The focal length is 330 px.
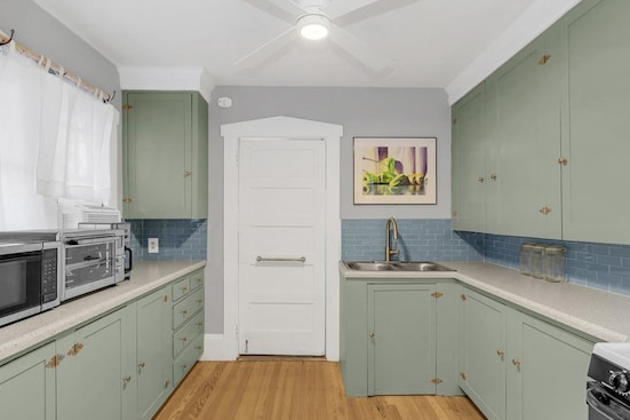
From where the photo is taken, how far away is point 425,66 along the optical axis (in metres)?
2.71

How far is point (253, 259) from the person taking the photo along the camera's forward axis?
3056 millimetres

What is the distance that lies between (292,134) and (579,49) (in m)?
2.09

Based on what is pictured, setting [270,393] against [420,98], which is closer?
[270,393]

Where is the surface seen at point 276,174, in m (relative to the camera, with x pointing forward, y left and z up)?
(3.07, 0.36, 0.33)

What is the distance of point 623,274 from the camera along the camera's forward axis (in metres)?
1.73

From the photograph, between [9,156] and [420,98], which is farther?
[420,98]

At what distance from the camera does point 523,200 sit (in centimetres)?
205

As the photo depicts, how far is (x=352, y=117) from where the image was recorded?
3.12 meters

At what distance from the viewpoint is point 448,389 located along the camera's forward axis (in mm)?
2407

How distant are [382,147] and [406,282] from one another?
1313mm

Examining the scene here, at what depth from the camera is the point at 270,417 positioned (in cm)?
216

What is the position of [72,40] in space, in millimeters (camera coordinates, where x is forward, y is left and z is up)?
(2163, 1590, 1108)

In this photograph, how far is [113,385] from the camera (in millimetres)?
1612

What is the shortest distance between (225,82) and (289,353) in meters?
2.57

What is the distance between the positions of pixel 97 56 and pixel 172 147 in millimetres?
800

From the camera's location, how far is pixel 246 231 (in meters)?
3.06

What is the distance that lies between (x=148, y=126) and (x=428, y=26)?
7.51 feet

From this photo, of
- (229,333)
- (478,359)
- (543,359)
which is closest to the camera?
(543,359)

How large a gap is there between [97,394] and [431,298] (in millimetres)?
2114

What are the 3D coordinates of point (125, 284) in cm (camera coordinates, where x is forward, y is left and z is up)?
(195, 114, -45)

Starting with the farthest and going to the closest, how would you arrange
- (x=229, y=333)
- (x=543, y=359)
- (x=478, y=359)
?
1. (x=229, y=333)
2. (x=478, y=359)
3. (x=543, y=359)
